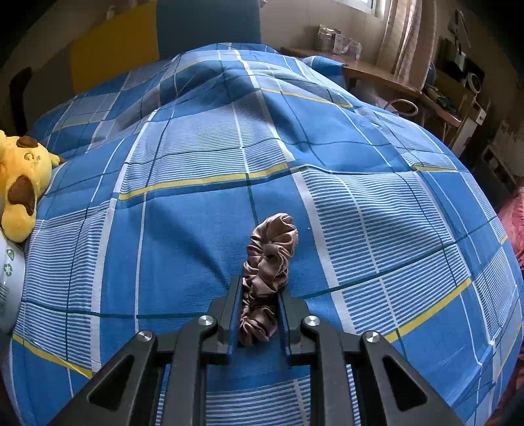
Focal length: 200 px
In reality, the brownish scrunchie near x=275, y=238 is 2.4 centimeters wide.
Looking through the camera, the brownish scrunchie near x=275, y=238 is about 11.5 centimeters away.
